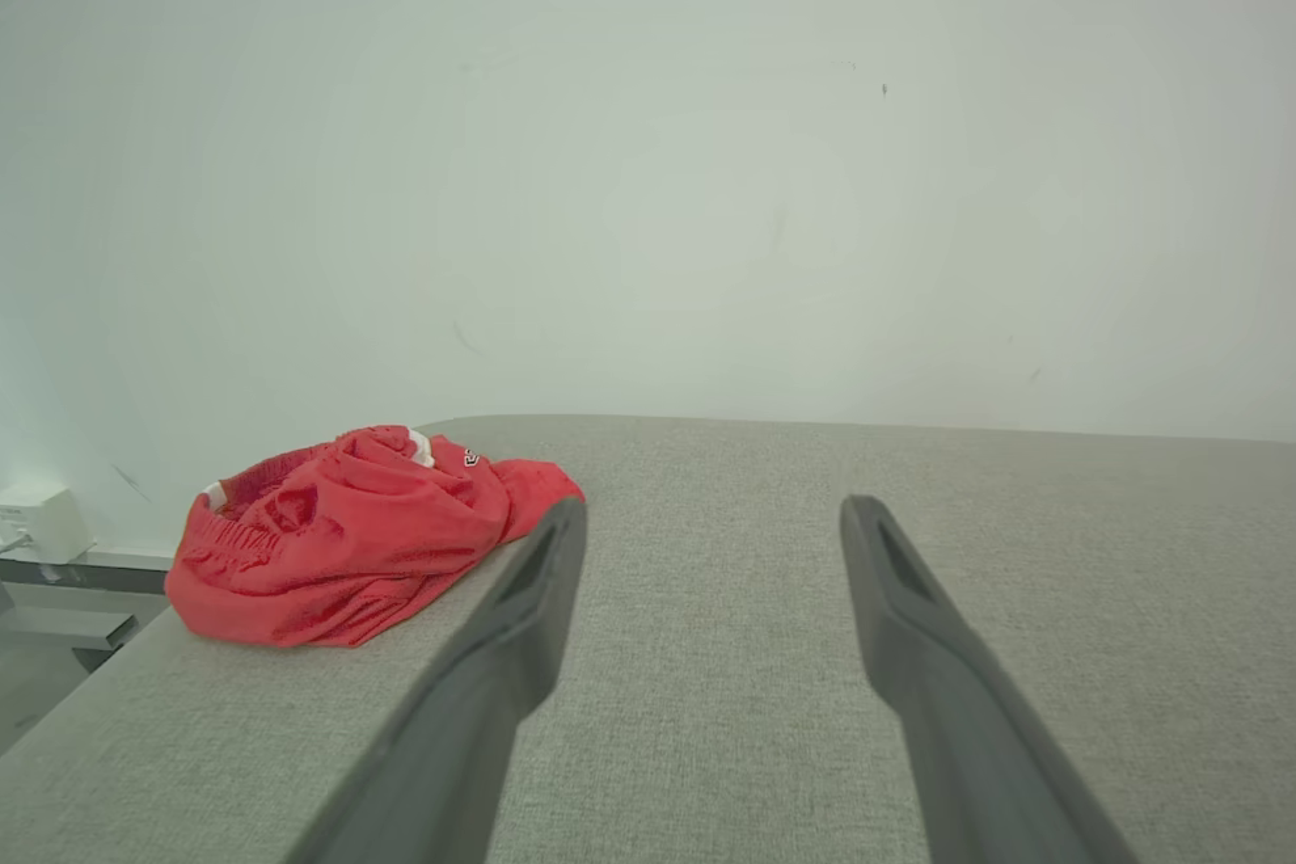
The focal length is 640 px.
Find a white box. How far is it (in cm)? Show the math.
Pixel: (36, 518)
Endpoints: (19, 484), (59, 562)
Apparent span = √((59 − 19)² + (562 − 484)²) = 88 px
Physical span ≈ 11.1 cm
Depth = focal length × physical span ÷ apparent span = 640 × 11.1 ÷ 88 = 80.7 cm
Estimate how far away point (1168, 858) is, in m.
0.20
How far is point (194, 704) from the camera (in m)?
0.26
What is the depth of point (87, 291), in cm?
66.9
